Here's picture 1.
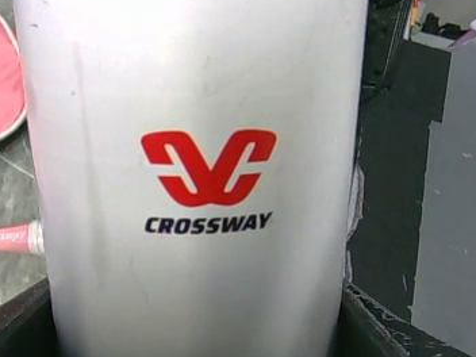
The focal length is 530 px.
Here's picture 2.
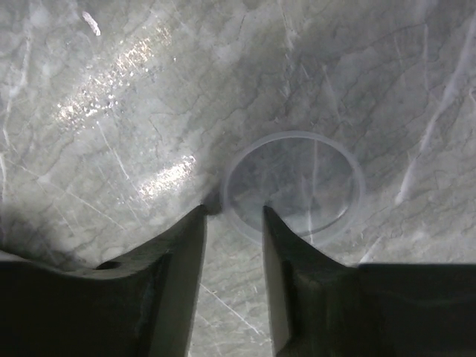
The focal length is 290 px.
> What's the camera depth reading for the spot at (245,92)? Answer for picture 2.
The spot at (245,92) sits about 4.8 inches away.
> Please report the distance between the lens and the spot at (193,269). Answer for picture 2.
The camera is 4.7 inches from the spot at (193,269).
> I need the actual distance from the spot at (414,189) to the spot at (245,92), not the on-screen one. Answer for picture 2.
Around 3.7 inches, point to point.
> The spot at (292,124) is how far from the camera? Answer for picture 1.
Its depth is about 3.3 inches.
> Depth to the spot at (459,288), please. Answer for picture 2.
About 1.2 inches.
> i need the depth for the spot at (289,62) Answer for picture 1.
Roughly 3.2 inches from the viewpoint.
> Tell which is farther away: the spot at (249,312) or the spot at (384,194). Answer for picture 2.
The farther one is the spot at (249,312).
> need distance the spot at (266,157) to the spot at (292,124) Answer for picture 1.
That's roughly 0.3 inches.
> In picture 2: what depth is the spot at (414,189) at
I'd estimate 5.5 inches.
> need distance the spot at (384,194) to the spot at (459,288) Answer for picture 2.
Somewhere around 4.7 inches.
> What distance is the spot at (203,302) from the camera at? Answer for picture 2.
It's 7.5 inches away.
